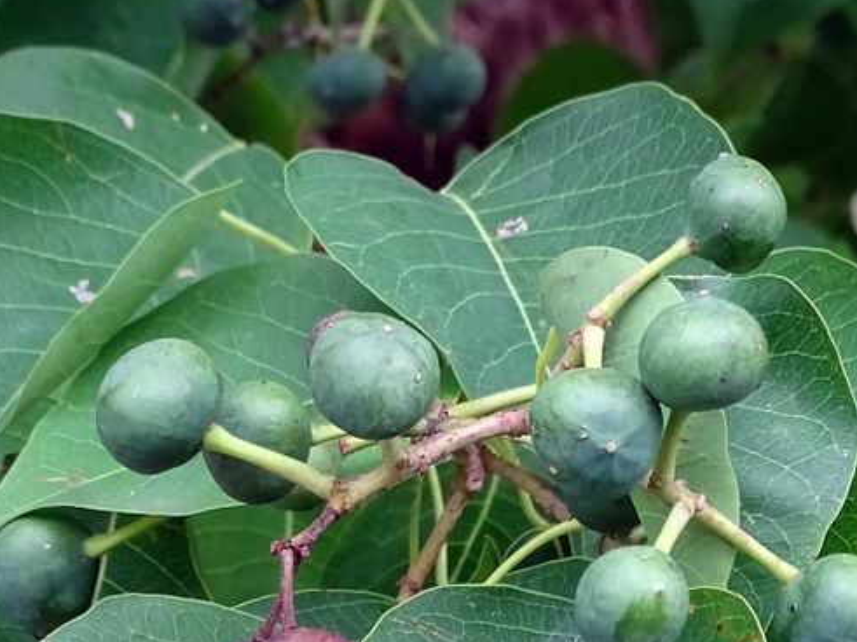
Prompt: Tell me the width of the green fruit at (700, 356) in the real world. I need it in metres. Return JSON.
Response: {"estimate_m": 0.012}

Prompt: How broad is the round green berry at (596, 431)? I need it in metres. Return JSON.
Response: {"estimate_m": 0.013}

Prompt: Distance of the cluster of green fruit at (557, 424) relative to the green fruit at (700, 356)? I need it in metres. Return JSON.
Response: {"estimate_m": 0.015}

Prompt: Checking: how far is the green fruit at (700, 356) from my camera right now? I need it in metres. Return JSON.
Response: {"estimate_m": 0.230}

